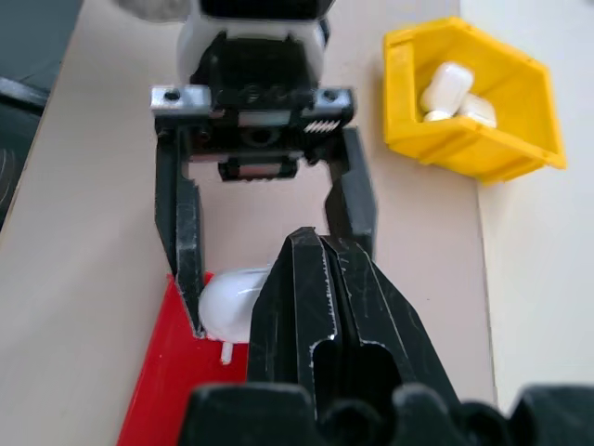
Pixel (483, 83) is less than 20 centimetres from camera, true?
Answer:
No
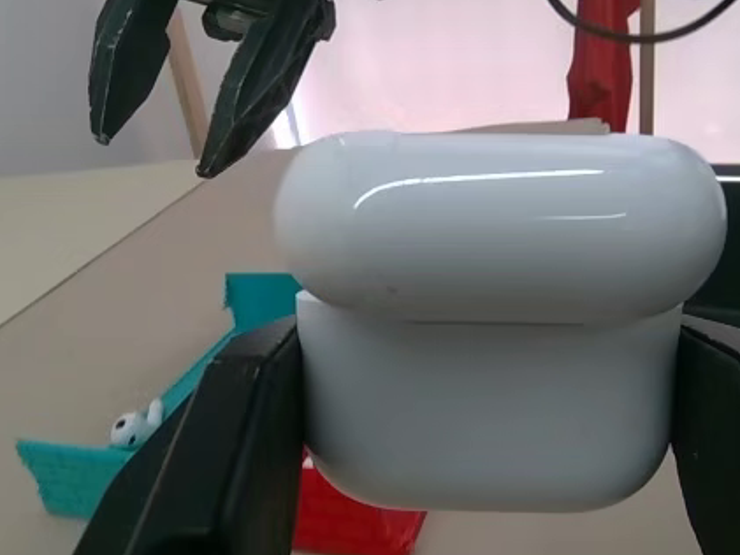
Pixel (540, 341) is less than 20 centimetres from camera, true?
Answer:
Yes
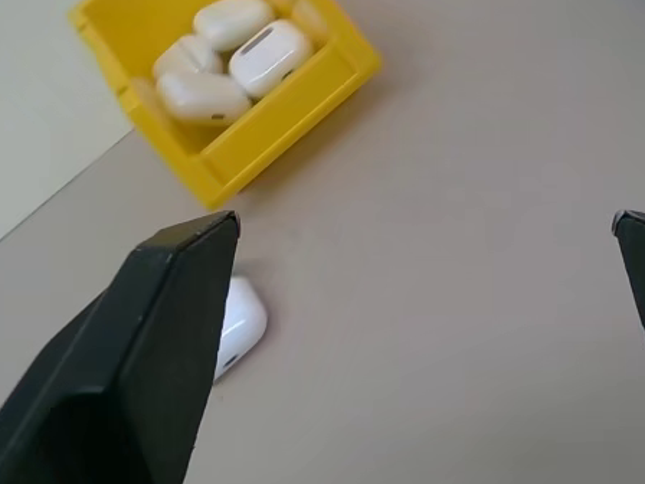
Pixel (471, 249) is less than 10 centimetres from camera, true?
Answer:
No
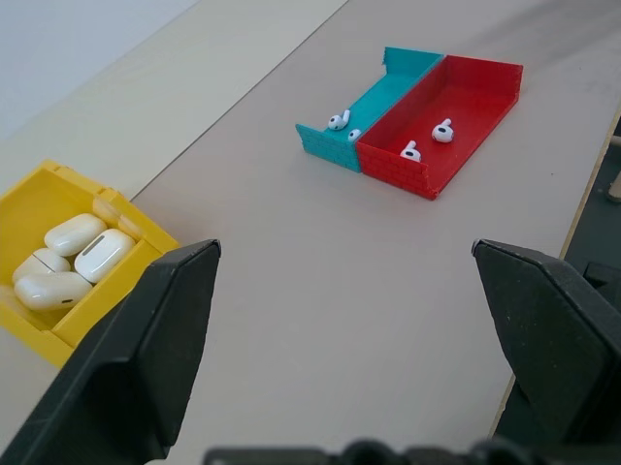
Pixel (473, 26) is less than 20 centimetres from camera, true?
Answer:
No
